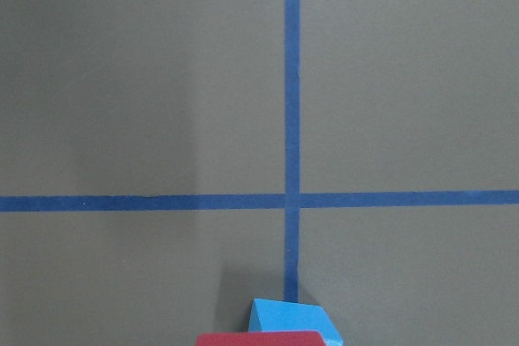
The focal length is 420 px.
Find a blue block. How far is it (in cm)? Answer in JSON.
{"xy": [271, 316], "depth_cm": 25.7}
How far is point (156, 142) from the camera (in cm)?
27.0
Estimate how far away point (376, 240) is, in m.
0.284
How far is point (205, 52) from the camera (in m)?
0.268
